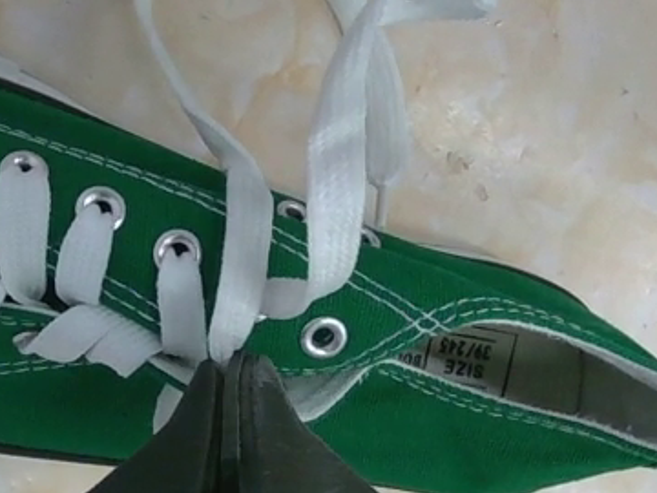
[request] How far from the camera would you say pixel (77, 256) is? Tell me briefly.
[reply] 0.149m, roughly.
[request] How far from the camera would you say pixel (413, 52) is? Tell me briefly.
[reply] 0.230m, roughly.
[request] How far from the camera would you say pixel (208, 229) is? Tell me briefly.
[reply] 0.157m, roughly.
